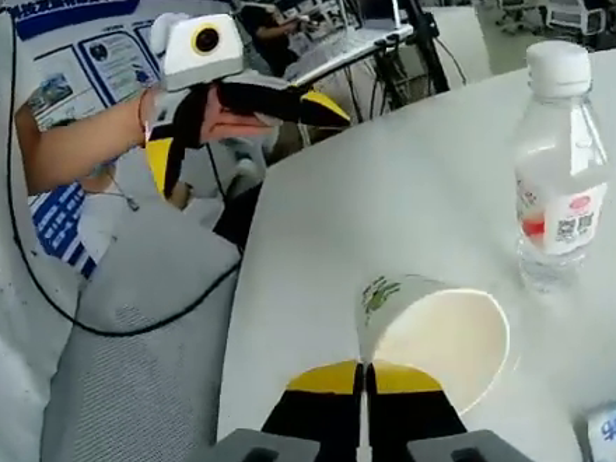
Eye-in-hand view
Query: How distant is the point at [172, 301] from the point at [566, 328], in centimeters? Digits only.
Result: 37.8
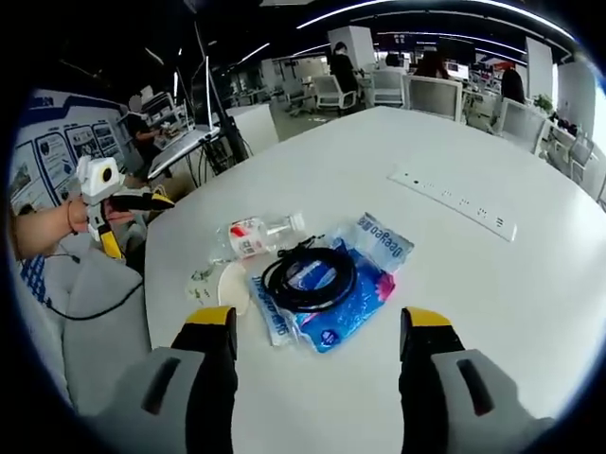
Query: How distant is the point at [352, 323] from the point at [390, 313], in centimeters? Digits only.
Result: 5.0
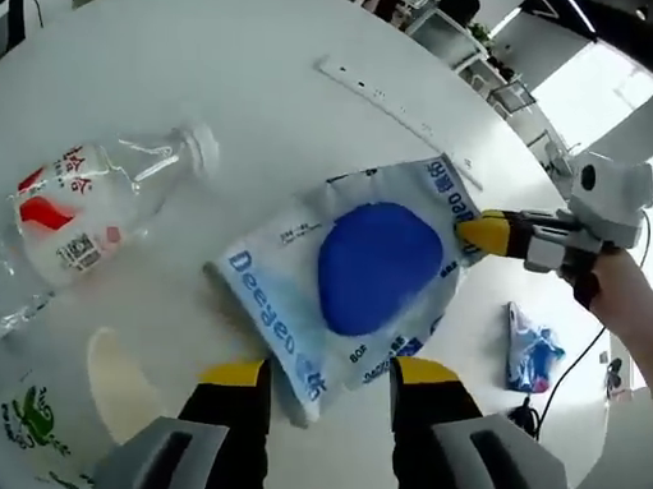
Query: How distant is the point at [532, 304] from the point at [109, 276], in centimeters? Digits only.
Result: 47.3
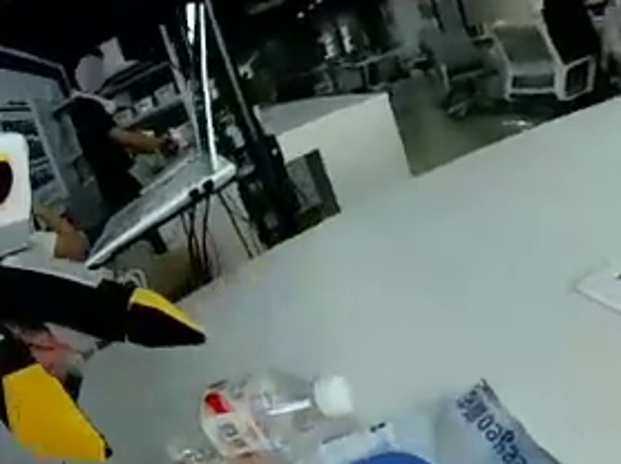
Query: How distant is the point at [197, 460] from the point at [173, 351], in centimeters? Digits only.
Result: 23.4
